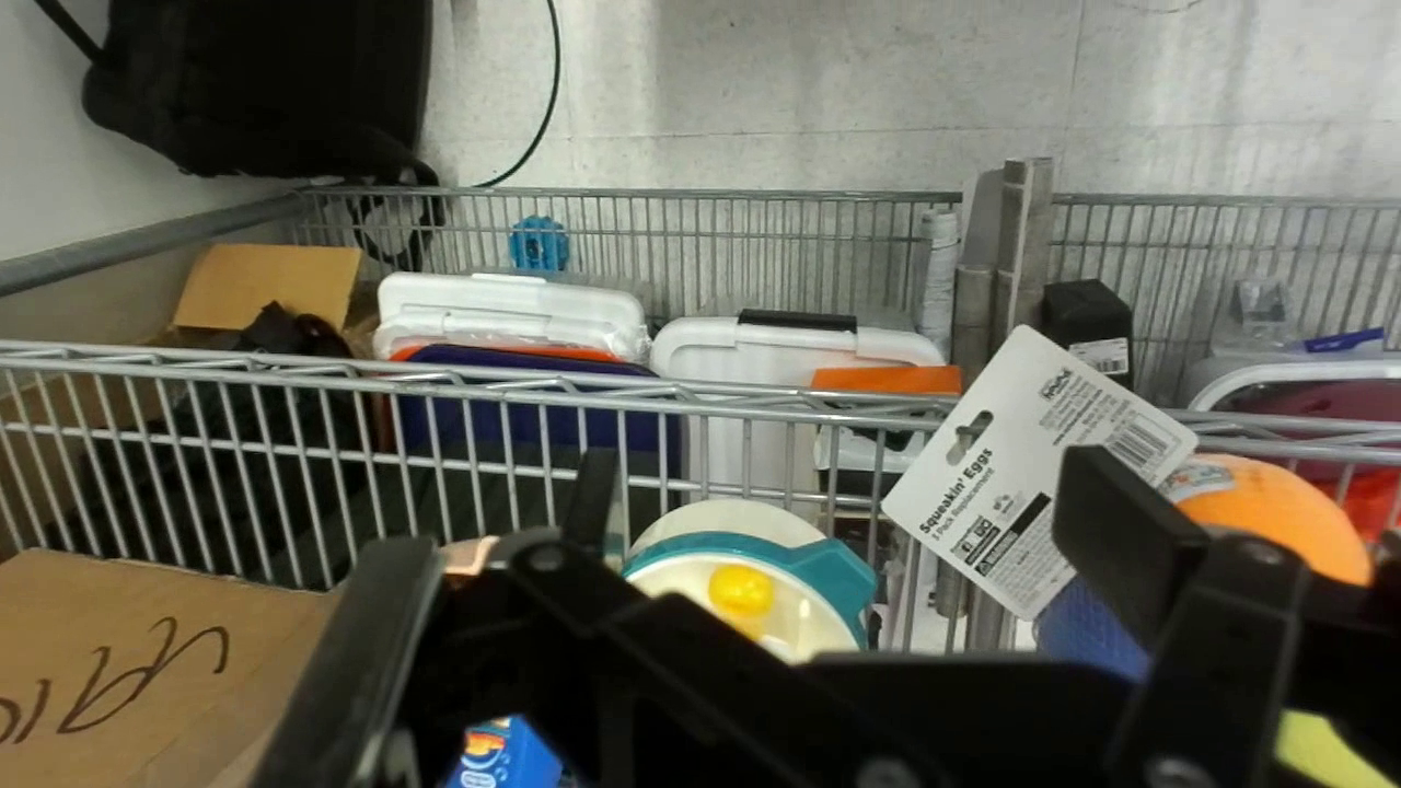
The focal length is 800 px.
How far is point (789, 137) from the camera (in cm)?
98.8
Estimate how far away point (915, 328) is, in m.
0.824
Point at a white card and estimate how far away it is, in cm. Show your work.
Position in the image: (970, 499)
Edges: (964, 572), (1110, 381)
Size in the image = √((1110 − 964)² + (572 − 381)²) = 240 px
True size ≈ 9.8 cm
Depth = focal length × true size ÷ size in the image = 800 × 9.8 ÷ 240 = 32.7 cm
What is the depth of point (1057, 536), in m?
0.163
